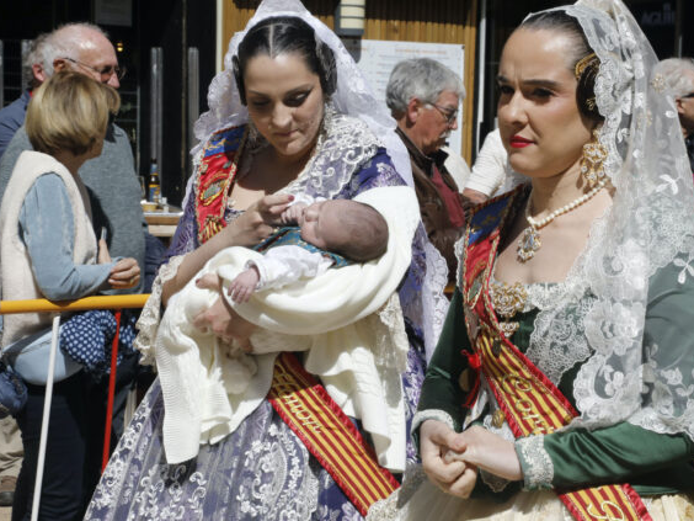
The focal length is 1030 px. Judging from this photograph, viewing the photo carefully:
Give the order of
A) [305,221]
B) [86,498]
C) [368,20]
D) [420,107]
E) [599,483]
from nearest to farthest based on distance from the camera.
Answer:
[599,483] < [305,221] < [86,498] < [420,107] < [368,20]

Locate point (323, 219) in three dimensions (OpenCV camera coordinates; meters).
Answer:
(-0.06, -0.10, 2.58)

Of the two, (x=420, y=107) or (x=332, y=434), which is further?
(x=420, y=107)

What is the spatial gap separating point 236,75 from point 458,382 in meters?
1.23

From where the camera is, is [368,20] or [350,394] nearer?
[350,394]

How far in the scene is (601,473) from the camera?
6.02 ft

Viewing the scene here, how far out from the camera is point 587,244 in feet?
6.41

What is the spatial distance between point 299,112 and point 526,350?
3.70ft

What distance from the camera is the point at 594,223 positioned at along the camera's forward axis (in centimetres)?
197

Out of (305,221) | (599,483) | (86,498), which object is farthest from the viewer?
(86,498)

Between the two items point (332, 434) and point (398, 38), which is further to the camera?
point (398, 38)

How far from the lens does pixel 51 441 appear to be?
11.5 ft

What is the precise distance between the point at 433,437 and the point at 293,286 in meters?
0.64

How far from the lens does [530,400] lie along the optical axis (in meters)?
1.99

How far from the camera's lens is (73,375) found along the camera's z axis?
3545 mm

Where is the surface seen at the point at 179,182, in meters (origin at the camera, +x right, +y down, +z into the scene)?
(-1.29, -0.60, 7.92)

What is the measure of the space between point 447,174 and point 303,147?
196cm

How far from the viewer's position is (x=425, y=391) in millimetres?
2243

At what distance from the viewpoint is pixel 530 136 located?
6.50 ft

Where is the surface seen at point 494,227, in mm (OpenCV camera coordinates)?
(317, -72, 2221)

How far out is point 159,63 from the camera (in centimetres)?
652

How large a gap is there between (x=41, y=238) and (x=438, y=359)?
5.35 feet

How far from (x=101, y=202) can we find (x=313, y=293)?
1.89 meters
